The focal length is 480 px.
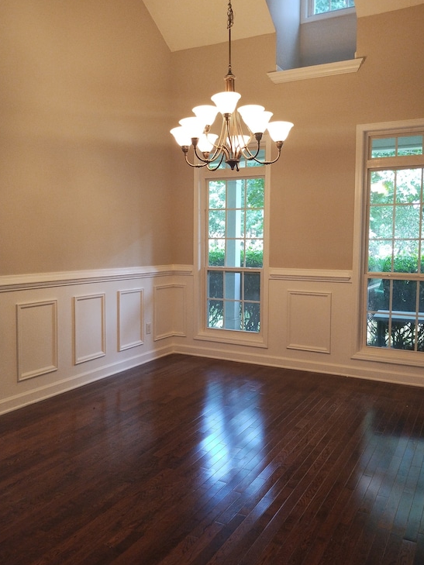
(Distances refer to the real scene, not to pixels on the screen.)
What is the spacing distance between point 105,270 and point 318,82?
2.79 meters

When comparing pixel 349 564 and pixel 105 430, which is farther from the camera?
pixel 105 430

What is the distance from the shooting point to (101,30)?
14.3 feet

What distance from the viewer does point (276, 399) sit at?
13.5 ft

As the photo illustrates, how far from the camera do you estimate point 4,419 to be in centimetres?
358

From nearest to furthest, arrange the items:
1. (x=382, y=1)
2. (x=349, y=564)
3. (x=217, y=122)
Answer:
(x=349, y=564) < (x=382, y=1) < (x=217, y=122)

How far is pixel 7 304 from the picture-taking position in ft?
12.0

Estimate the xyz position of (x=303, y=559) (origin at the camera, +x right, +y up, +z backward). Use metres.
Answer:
(0.39, -1.17, -2.08)

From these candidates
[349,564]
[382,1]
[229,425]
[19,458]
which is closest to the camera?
[349,564]

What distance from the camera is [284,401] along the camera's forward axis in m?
4.07

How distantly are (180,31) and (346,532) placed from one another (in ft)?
16.1

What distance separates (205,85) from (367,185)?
208cm

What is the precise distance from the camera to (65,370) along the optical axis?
4.23 metres

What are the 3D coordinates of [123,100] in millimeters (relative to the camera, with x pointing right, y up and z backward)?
(-869, 1793, -4707)

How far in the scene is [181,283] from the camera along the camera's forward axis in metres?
5.61

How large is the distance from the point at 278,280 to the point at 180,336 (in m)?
1.38

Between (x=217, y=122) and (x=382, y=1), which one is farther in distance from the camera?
(x=217, y=122)

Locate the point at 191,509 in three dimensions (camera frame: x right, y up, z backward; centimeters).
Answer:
(-11, -114, -245)

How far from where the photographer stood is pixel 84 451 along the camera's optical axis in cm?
308

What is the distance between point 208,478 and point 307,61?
14.7 feet

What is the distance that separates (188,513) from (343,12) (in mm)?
4949

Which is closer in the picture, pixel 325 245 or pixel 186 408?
pixel 186 408

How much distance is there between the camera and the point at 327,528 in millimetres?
2299
